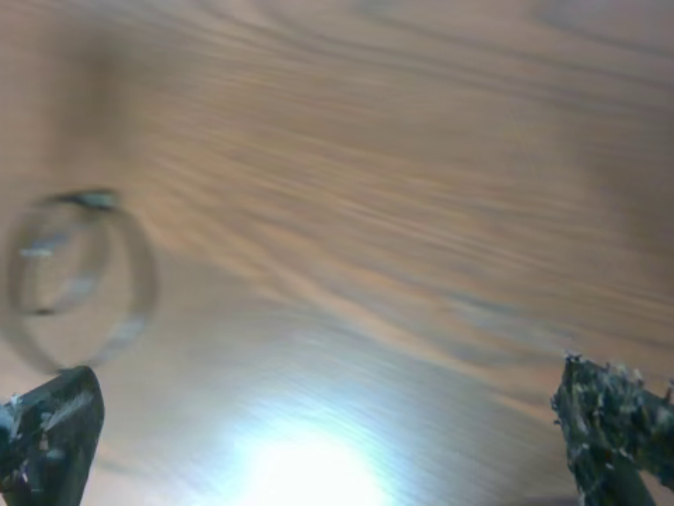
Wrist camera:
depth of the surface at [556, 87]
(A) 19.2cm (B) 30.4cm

(B) 30.4cm

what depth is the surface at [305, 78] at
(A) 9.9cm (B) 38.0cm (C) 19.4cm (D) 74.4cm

(B) 38.0cm

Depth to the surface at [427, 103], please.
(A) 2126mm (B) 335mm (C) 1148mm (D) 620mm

(B) 335mm

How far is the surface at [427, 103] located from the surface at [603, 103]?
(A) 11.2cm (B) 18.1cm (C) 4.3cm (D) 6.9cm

(A) 11.2cm

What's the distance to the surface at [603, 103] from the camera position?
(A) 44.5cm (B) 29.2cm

(B) 29.2cm

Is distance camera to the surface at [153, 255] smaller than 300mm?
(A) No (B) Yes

(A) No

